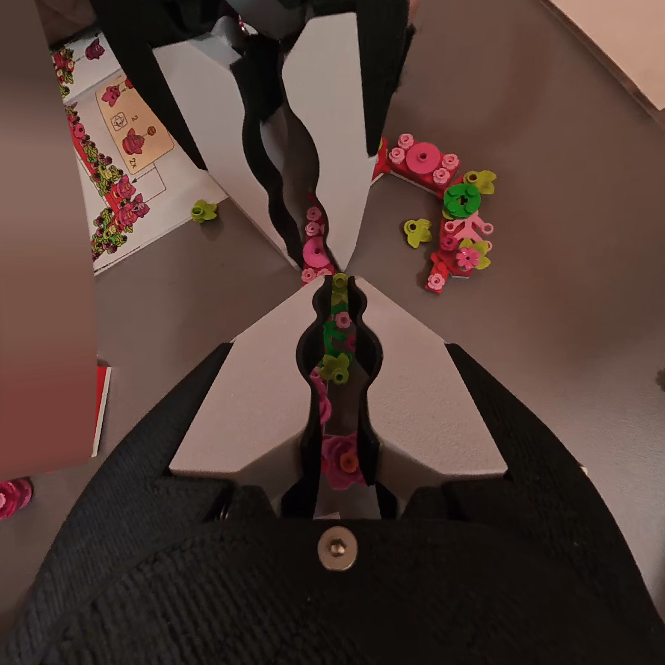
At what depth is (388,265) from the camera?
0.172 meters

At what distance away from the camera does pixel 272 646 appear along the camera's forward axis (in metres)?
0.044

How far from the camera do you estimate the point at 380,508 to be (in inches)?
6.49

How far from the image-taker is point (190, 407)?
8.0 cm

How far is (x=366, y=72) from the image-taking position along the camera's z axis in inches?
3.88

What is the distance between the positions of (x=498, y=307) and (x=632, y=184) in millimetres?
82

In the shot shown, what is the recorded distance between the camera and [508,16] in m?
0.166

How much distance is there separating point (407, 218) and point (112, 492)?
0.518 feet

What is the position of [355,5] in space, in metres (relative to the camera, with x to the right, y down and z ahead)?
(0.006, -0.089, 0.088)

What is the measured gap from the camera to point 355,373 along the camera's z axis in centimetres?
17.2

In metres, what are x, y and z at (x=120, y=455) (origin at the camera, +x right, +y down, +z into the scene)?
(-0.041, 0.024, 0.070)

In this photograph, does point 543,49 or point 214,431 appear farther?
point 543,49

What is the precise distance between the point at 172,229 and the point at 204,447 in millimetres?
171

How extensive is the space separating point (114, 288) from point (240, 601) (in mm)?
208

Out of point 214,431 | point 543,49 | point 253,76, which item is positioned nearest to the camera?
point 214,431

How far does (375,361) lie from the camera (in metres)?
0.095

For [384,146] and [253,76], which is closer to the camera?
[253,76]

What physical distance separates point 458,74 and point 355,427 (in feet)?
0.621

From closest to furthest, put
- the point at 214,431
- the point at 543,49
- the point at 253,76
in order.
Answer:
the point at 214,431, the point at 253,76, the point at 543,49

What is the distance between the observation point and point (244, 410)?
0.258ft

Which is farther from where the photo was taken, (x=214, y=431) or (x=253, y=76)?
(x=253, y=76)

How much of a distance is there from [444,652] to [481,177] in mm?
162

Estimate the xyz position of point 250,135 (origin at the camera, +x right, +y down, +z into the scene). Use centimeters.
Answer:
(-3.1, -7.5, 12.7)
